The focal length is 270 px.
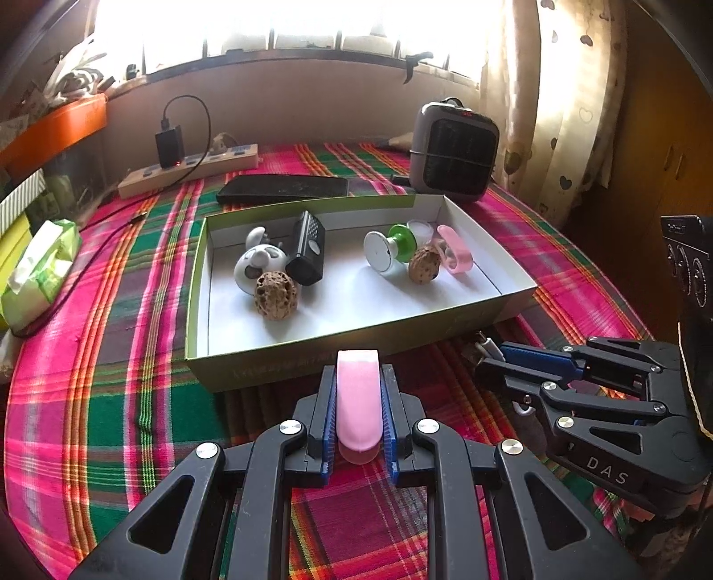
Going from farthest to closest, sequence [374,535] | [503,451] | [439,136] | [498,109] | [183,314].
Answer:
1. [498,109]
2. [439,136]
3. [183,314]
4. [374,535]
5. [503,451]

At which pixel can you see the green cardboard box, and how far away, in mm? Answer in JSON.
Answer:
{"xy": [313, 357], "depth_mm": 138}

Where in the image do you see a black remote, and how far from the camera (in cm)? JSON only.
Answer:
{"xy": [307, 249], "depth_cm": 19.2}

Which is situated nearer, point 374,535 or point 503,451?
point 503,451

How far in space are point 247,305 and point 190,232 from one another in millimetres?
136

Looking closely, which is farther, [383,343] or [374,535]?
[383,343]

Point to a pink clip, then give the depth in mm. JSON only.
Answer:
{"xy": [358, 401], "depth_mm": 100}

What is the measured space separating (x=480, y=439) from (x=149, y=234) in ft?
1.177

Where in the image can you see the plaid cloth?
[110, 357]

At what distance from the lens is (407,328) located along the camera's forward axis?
149mm

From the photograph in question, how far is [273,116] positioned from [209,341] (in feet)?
1.661

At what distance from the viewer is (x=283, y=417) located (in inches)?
5.36

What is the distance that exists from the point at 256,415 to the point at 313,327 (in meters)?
0.068

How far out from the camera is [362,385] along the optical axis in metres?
0.105

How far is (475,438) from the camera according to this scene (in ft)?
0.443

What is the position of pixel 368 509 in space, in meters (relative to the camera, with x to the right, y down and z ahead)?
(0.006, 0.100, 0.106)

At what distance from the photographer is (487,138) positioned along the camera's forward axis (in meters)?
0.279

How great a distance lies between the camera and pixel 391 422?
0.082 meters

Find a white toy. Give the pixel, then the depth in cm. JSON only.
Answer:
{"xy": [254, 263], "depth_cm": 18.2}

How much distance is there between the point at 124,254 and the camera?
21.4 centimetres

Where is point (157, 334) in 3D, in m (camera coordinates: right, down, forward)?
(-0.143, 0.023, 0.158)

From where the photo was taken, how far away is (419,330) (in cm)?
15.6

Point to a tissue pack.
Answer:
(38, 272)
